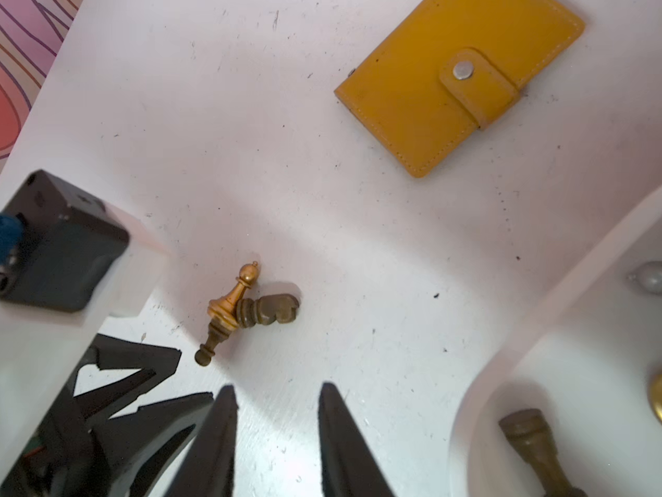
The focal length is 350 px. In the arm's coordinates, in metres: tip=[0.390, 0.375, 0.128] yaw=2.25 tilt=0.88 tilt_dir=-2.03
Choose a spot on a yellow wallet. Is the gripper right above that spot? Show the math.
Yellow wallet: at (448, 71)
Spot straight below the gripper: (375, 362)
Error right in the picture ≈ 0.055 m
Error up in the picture ≈ 0.145 m
Picture right, in the arm's axes = (cos(yaw), sin(yaw)) = (cos(2.25), sin(2.25)) = (-0.628, 0.778)
Picture up, in the arm's axes = (-sin(yaw), cos(yaw)) = (-0.778, -0.628)
Move = error right * picture right + error up * picture up = 0.055 * (-0.628, 0.778) + 0.145 * (-0.778, -0.628) = (-0.147, -0.048) m
Target = tip + move = (0.390, 0.375) + (-0.147, -0.048) = (0.243, 0.327) m
Distance to move = sqrt((-0.147)^2 + (-0.048)^2) = 0.155 m
Lined up (within 0.02 m)? 0.155 >= 0.02, so no
